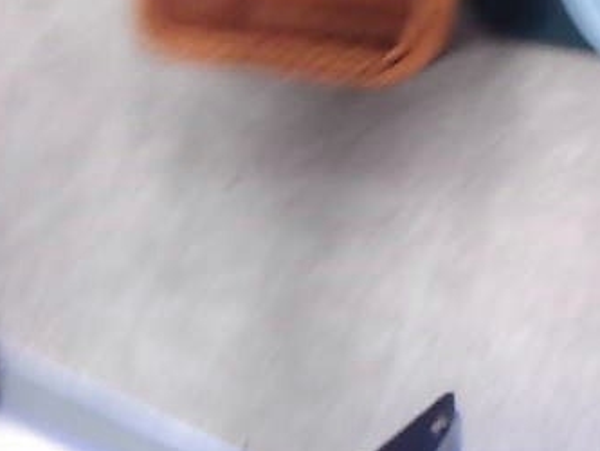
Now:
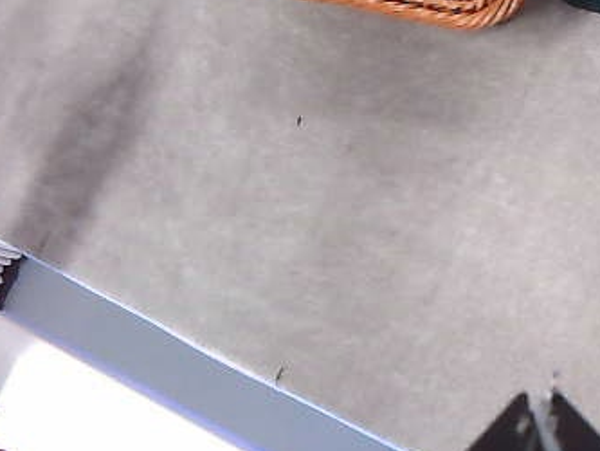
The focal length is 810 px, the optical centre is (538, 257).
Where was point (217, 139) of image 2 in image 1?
[150, 212]
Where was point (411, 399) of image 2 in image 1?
out of view
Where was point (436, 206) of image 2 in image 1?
[382, 266]
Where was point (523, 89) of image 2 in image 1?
[458, 133]
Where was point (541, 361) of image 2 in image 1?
[507, 425]
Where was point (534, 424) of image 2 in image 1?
on the gripper
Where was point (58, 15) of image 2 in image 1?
out of view
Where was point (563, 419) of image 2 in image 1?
on the gripper
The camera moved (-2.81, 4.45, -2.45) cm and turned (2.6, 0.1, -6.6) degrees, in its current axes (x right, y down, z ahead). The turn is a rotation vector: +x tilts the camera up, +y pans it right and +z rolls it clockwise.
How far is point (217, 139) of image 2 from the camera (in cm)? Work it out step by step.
Same point in image 1: (150, 212)
Lens distortion: small
Corrected for the turn = (150, 212) rotated by (-2.6, -0.1, 6.6) degrees = (155, 204)
Shift in y = 204 − 139 = 65 px
Pixels from centre = 204 − 257 = -53 px
Depth = (focal length × move down − pixels from centre × move ahead) / shift = (810 × 4.45 − (-53) × (-2.45)) / 65 = (3604.5 − 129.85) / 65 = 3474.65 / 65 = 53.5 cm
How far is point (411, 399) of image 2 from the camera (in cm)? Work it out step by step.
Same point in image 1: out of view, so can't triangulate
Depth ≈ 44.4 cm
